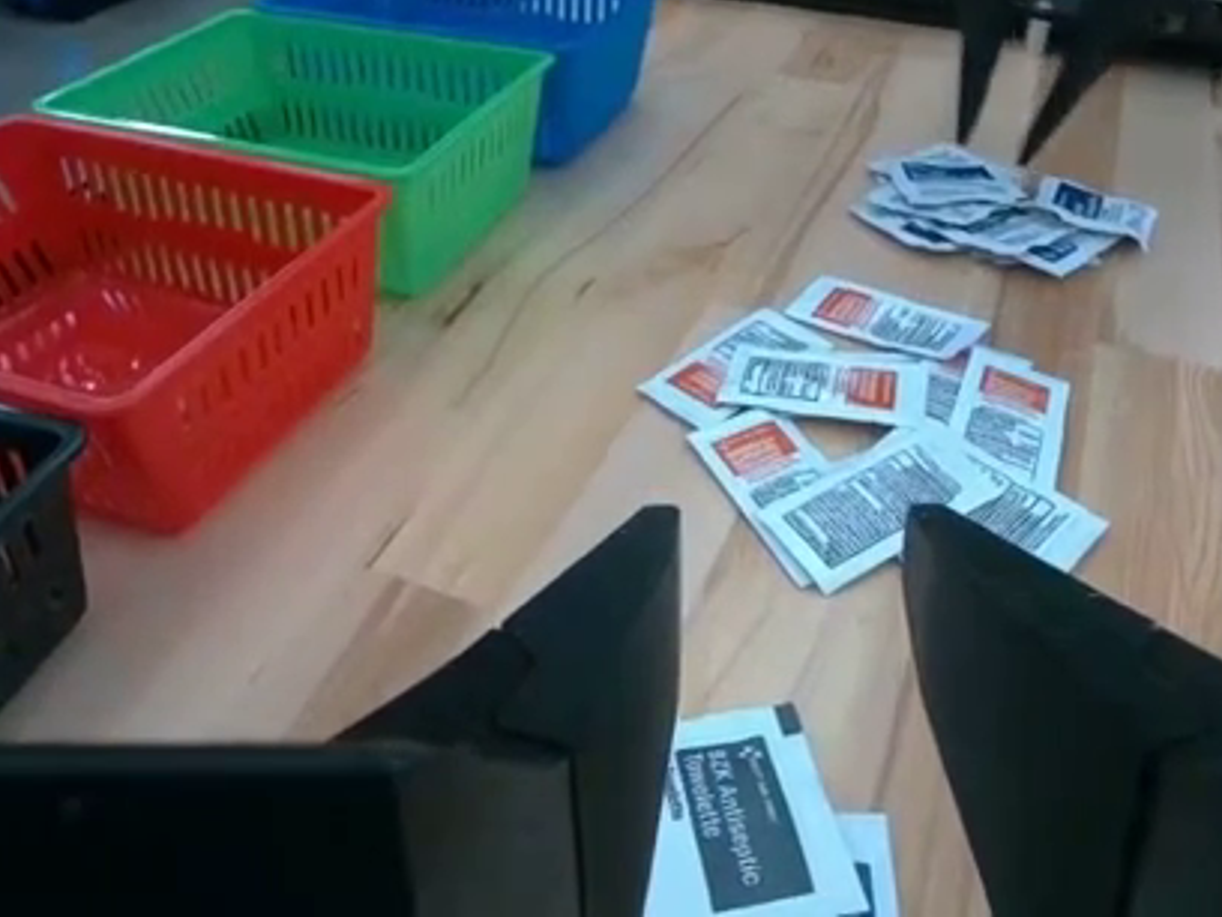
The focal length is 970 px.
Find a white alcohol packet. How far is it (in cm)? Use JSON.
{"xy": [846, 307], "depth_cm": 34.4}
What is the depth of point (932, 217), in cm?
39.1
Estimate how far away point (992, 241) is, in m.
0.374
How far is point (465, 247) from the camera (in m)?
0.363
